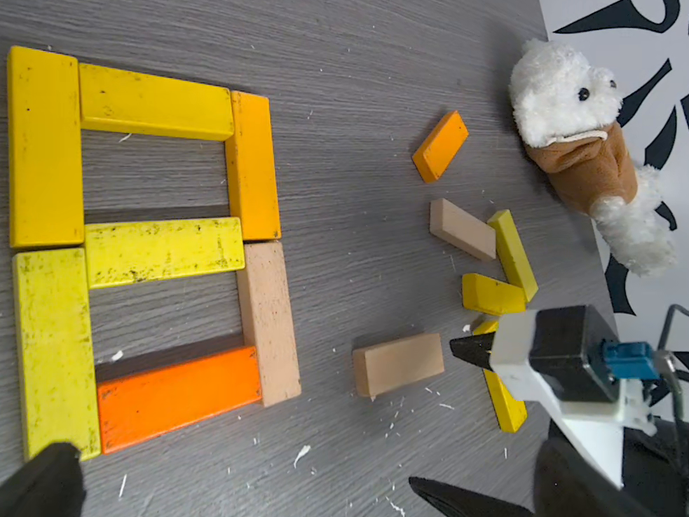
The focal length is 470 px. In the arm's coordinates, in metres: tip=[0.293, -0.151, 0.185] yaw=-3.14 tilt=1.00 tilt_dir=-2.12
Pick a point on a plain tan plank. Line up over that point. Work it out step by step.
Plain tan plank: at (262, 281)
Spot straight below the gripper: (76, 421)
Offset right in the image ≈ 0.097 m
Offset up in the image ≈ 0.069 m
Image right, in the arm's axes = (cos(yaw), sin(yaw)) = (cos(-3.14), sin(-3.14)) = (-1.000, -0.002)
Image up, in the arm's axes = (-sin(yaw), cos(yaw)) = (0.002, -1.000)
Move = offset right · image right + offset up · image up = 0.097 · (-1.000, -0.002) + 0.069 · (0.002, -1.000) = (-0.097, -0.069) m
Target = tip + move = (0.293, -0.151) + (-0.097, -0.069) = (0.196, -0.220) m
Distance to move = √((-0.097)² + (-0.069)²) = 0.119 m
Lined up before the move (within 0.02 m)? 0.119 ≥ 0.02, so no
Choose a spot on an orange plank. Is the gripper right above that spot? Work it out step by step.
Orange plank: at (159, 401)
Spot straight below the gripper: (76, 421)
Offset right in the image ≈ 0.038 m
Offset up in the image ≈ 0.006 m
Image right, in the arm's axes = (cos(yaw), sin(yaw)) = (cos(-3.14), sin(-3.14)) = (-1.000, -0.002)
Image up, in the arm's axes = (-sin(yaw), cos(yaw)) = (0.002, -1.000)
Move = offset right · image right + offset up · image up = 0.038 · (-1.000, -0.002) + 0.006 · (0.002, -1.000) = (-0.038, -0.006) m
Target = tip + move = (0.293, -0.151) + (-0.038, -0.006) = (0.255, -0.157) m
Distance to move = √((-0.038)² + (-0.006)²) = 0.038 m
Lined up (within 0.02 m)? 0.038 ≥ 0.02, so no
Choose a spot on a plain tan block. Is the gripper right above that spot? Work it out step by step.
Plain tan block: at (453, 226)
Spot straight below the gripper: (76, 421)
Offset right in the image ≈ 0.310 m
Offset up in the image ≈ 0.142 m
Image right, in the arm's axes = (cos(yaw), sin(yaw)) = (cos(-3.14), sin(-3.14)) = (-1.000, -0.002)
Image up, in the arm's axes = (-sin(yaw), cos(yaw)) = (0.002, -1.000)
Move = offset right · image right + offset up · image up = 0.310 · (-1.000, -0.002) + 0.142 · (0.002, -1.000) = (-0.310, -0.143) m
Target = tip + move = (0.293, -0.151) + (-0.310, -0.143) = (-0.017, -0.294) m
Distance to move = √((-0.310)² + (-0.143)²) = 0.341 m
Lined up (within 0.02 m)? 0.341 ≥ 0.02, so no
